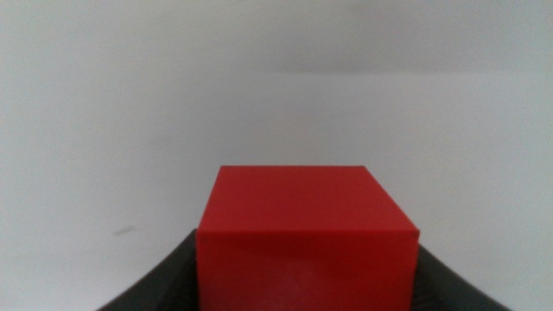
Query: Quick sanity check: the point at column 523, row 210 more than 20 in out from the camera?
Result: no
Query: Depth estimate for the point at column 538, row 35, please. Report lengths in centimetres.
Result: 20.3 cm
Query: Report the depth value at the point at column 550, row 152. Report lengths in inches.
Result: 8.6 in
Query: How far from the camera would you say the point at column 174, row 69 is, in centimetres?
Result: 20.3 cm
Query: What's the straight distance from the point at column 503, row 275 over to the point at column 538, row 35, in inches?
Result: 5.4 in
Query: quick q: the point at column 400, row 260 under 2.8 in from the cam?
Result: no
